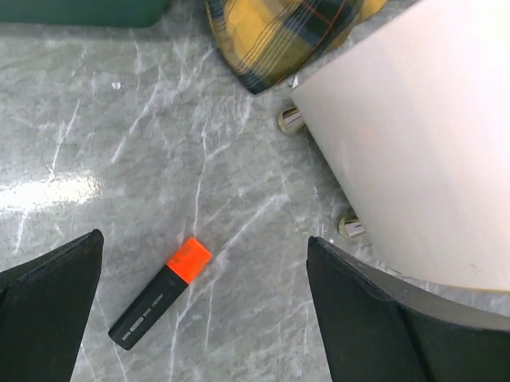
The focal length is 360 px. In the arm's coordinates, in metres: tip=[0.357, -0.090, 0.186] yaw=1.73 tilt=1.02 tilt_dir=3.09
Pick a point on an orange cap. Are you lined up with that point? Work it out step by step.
Orange cap: pixel (192, 257)
Spot straight below the gripper: (148, 239)
Offset right in the picture ≈ 0.036 m
Offset up in the picture ≈ -0.016 m
Picture right, in the arm's axes = (cos(yaw), sin(yaw)) = (cos(1.73), sin(1.73)) = (-0.159, 0.987)
Picture up, in the arm's axes = (-sin(yaw), cos(yaw)) = (-0.987, -0.159)
Move = offset right · picture right + offset up · picture up = 0.036 · (-0.159, 0.987) + (-0.016) · (-0.987, -0.159) = (0.010, 0.038) m
New position = tip + move = (0.357, -0.090) + (0.010, 0.038) = (0.367, -0.052) m
Length of the move = √(0.010² + 0.038²) = 0.039 m
Lined up (within 0.02 m)? 0.039 ≥ 0.02, so no
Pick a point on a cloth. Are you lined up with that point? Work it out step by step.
Cloth: pixel (270, 25)
Spot straight below the gripper: (148, 239)
Offset right in the picture ≈ 0.095 m
Offset up in the picture ≈ 0.191 m
Picture right, in the arm's axes = (cos(yaw), sin(yaw)) = (cos(1.73), sin(1.73)) = (-0.159, 0.987)
Picture up, in the arm's axes = (-sin(yaw), cos(yaw)) = (-0.987, -0.159)
Move = offset right · picture right + offset up · picture up = 0.095 · (-0.159, 0.987) + 0.191 · (-0.987, -0.159) = (-0.204, 0.063) m
New position = tip + move = (0.357, -0.090) + (-0.204, 0.063) = (0.153, -0.027) m
Length of the move = √((-0.204)² + 0.063²) = 0.214 m
Lined up (within 0.02 m)? 0.214 ≥ 0.02, so no
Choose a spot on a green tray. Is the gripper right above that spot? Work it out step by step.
Green tray: pixel (123, 3)
Spot straight below the gripper: (148, 239)
Offset right in the picture ≈ -0.033 m
Offset up in the picture ≈ 0.173 m
Picture right, in the arm's axes = (cos(yaw), sin(yaw)) = (cos(1.73), sin(1.73)) = (-0.159, 0.987)
Picture up, in the arm's axes = (-sin(yaw), cos(yaw)) = (-0.987, -0.159)
Move = offset right · picture right + offset up · picture up = -0.033 · (-0.159, 0.987) + 0.173 · (-0.987, -0.159) = (-0.166, -0.060) m
New position = tip + move = (0.357, -0.090) + (-0.166, -0.060) = (0.191, -0.150) m
Length of the move = √((-0.166)² + (-0.060)²) = 0.177 m
Lined up (within 0.02 m)? 0.177 ≥ 0.02, so no
